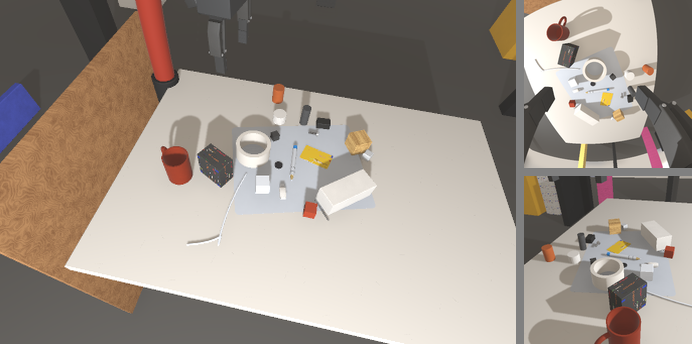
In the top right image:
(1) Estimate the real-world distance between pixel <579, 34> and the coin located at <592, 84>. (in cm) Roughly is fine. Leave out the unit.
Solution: 23
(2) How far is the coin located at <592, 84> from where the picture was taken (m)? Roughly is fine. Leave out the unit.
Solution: 0.43
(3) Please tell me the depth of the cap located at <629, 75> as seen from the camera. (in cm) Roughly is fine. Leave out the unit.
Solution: 40
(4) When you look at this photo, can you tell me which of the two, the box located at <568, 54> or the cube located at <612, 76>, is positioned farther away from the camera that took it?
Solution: cube
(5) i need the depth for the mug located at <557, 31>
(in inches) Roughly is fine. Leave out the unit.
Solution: 12
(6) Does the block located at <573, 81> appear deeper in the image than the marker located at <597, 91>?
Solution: No.
